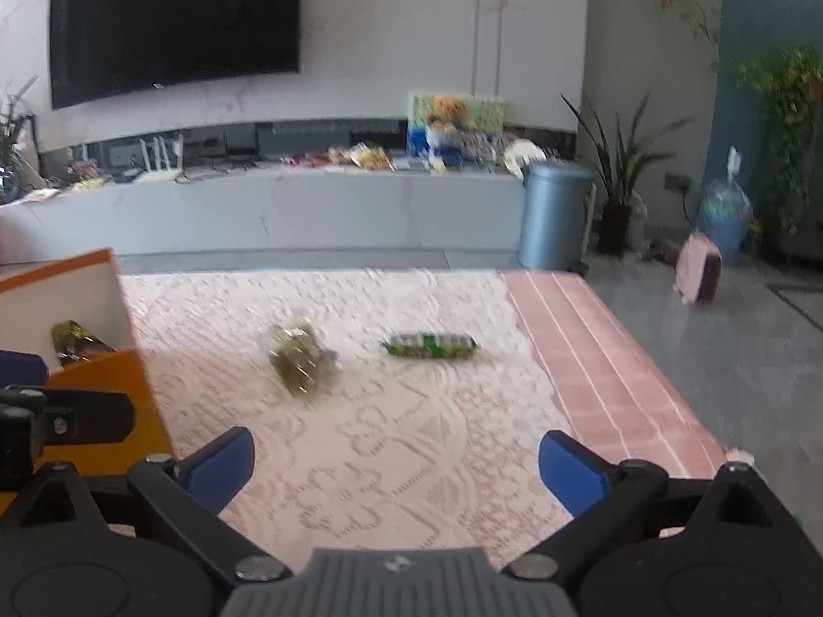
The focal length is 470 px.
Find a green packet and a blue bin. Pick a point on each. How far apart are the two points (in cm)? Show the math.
Green packet: pixel (431, 345), depth ≈ 44.4 cm
Blue bin: pixel (555, 215), depth ≈ 157.9 cm
Gap across the image ≈ 67.6 cm
Depth gap = 157.9 - 44.4 = 113.5 cm
Straight-line distance = sqrt(gap across the image^2 + depth gap^2) = sqrt(67.6^2 + 113.5^2) = 132.1 cm
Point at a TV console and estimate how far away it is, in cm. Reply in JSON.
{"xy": [281, 202], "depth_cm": 173.3}
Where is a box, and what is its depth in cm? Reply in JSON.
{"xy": [150, 431], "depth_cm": 27.2}
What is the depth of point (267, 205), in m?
1.73
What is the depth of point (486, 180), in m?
1.71
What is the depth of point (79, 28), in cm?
137.6
